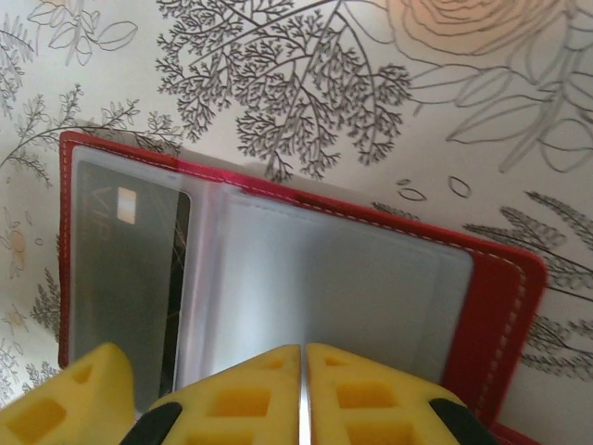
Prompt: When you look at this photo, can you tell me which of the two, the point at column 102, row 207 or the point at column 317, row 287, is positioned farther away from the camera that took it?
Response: The point at column 102, row 207.

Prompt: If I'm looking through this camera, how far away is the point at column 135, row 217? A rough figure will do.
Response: 12 cm.

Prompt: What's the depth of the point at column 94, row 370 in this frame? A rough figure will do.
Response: 10 cm.

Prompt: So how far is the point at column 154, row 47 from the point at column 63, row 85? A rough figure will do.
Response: 5 cm.

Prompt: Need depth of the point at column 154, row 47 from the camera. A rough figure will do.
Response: 11 cm.

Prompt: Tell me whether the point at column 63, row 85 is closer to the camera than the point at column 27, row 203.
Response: Yes.

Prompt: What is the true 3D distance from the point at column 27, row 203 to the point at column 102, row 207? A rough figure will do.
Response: 7 cm.

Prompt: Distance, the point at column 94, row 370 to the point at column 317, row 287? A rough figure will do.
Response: 7 cm.

